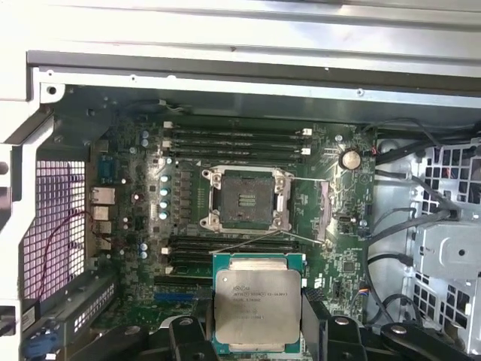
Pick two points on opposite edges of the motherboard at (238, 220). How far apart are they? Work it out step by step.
Actual size ≈ 31.1 cm
Opposite edges: (95, 222), (372, 219)
Size in pixels = √((372 - 95)² + (222 - 219)²) = 277 px
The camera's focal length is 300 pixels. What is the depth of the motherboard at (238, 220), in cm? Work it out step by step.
Depth = focal length · actual size / size in pixels = 300 · 31.1 / 277 = 33.7 cm
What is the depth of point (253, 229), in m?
0.34
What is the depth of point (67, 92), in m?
0.19
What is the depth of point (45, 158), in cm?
23.1
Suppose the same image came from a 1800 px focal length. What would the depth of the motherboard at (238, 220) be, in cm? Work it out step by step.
Depth = focal length · actual size / size in pixels = 1800 · 31.1 / 277 = 202.1 cm
